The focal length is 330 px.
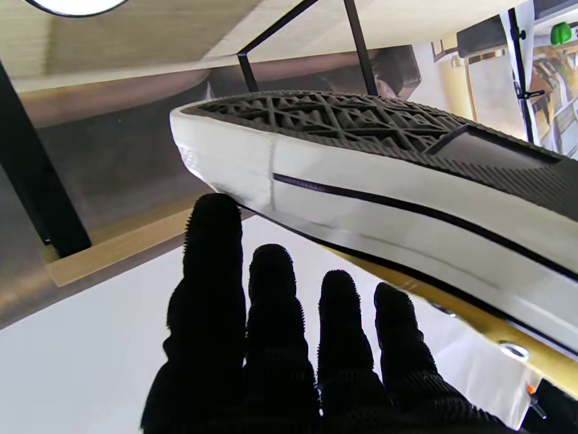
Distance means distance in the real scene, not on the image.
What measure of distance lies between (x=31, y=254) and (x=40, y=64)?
0.21 metres

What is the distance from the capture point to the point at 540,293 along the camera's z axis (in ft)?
0.20

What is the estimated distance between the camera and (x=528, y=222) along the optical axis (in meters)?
0.06

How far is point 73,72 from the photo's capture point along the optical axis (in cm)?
35.5

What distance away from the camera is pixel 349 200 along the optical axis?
0.268ft

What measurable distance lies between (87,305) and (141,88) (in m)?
0.28

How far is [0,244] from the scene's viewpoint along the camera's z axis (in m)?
0.39

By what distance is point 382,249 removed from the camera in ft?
0.27

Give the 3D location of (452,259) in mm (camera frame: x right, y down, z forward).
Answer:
(38, 10, 73)

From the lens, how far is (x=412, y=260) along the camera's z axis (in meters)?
0.08

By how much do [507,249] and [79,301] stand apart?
0.47 metres

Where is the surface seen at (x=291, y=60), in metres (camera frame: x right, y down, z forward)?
(0.006, -0.254, 0.534)

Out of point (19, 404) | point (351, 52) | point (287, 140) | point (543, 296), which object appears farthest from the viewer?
point (351, 52)

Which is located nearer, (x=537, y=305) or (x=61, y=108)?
(x=537, y=305)

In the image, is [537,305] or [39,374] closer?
[537,305]

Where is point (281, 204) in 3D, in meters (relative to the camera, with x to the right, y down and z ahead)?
(-0.002, -0.003, 0.092)

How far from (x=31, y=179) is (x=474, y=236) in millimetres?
201

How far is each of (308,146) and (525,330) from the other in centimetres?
6.6

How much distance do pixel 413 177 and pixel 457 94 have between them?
2.965 ft

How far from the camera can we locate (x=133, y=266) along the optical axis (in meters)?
0.46

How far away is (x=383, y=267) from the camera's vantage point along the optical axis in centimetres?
8.3

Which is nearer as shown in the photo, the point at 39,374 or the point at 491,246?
the point at 491,246

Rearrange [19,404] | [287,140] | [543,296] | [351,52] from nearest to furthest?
[543,296], [287,140], [19,404], [351,52]
